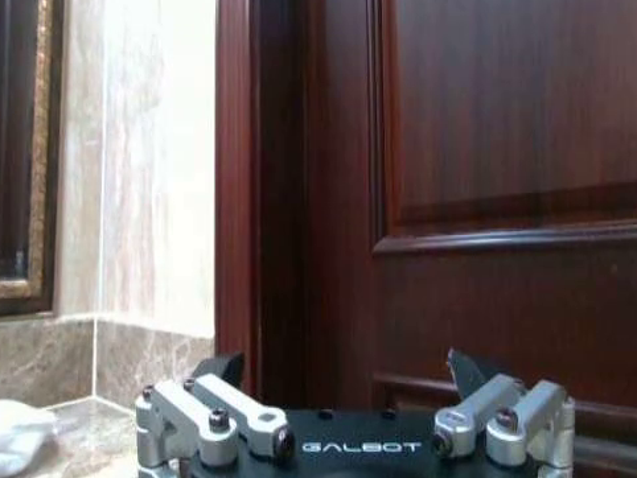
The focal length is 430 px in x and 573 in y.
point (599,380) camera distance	0.413 metres.
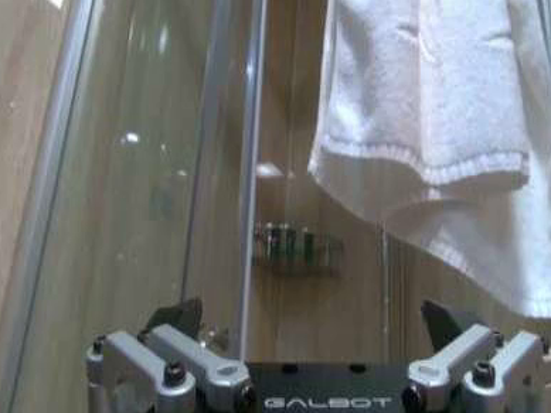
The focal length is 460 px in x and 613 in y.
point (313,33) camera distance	1.682 metres.
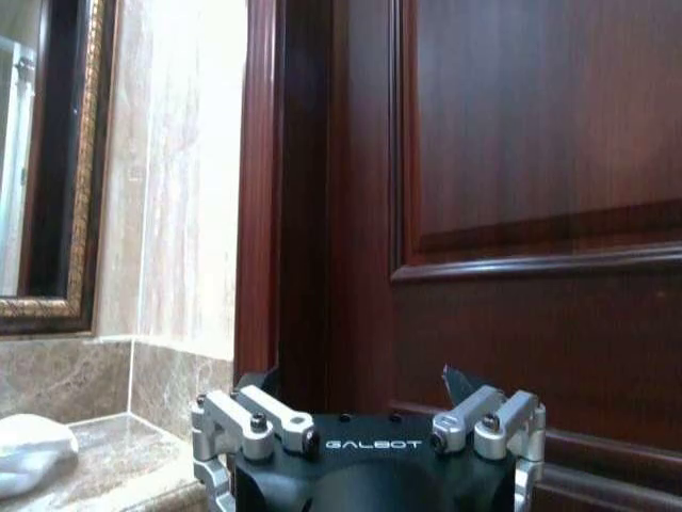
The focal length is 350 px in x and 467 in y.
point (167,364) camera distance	0.608 metres.
